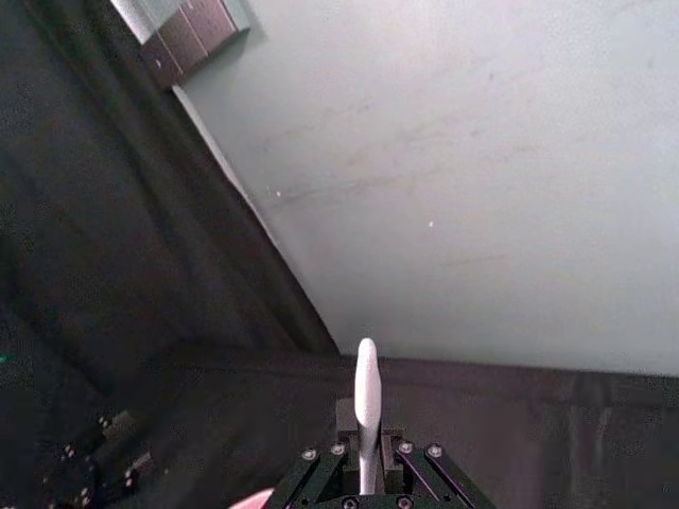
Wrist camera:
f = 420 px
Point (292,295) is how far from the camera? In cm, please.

102.6 centimeters from the camera.

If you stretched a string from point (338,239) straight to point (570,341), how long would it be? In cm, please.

They're about 49.1 centimeters apart.

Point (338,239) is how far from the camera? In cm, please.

Roughly 90.6 centimeters.

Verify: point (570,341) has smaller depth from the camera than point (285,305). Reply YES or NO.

YES

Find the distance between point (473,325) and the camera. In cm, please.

The camera is 85.9 centimeters from point (473,325).

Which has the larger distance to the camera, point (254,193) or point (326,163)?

Point (254,193) is farther.

